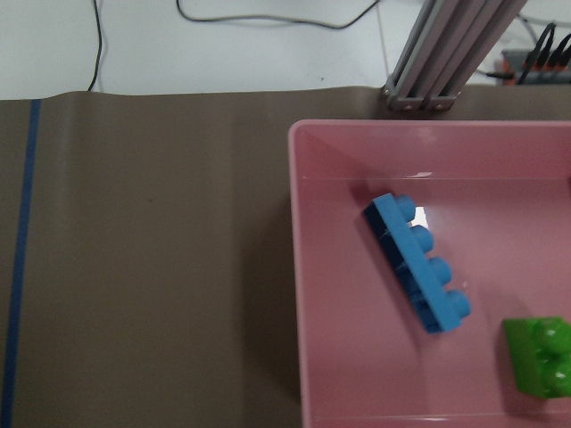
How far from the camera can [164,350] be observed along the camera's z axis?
0.364 metres

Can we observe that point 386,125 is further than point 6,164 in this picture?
No

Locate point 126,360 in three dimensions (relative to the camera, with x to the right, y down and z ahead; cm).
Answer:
(-13.9, 12.6, 36.1)

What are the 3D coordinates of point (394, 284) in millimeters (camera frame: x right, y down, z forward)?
(100, 63, 383)

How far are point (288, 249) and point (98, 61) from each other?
0.398 metres

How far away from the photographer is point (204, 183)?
40.8cm

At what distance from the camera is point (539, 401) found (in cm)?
35.6

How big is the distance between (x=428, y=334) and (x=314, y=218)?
147 millimetres

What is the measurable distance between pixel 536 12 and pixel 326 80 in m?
0.336

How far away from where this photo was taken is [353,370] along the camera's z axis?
1.187 feet

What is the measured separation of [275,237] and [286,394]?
0.138m

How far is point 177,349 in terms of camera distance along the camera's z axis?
36.5 cm

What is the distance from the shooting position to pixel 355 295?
379 millimetres

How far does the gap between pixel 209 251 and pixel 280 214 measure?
0.076 metres

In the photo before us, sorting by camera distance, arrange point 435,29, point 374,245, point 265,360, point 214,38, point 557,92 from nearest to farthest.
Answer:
point 435,29, point 265,360, point 374,245, point 557,92, point 214,38

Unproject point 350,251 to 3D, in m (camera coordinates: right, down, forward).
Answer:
(0.060, 0.033, 0.390)

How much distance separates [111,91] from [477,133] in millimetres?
459

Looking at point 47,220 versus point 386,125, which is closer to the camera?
point 386,125

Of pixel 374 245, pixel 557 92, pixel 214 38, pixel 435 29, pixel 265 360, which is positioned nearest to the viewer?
pixel 435 29

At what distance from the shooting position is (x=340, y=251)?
390mm

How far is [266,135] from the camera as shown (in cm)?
42.2

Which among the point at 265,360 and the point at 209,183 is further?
the point at 209,183

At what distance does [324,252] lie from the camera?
0.389 m
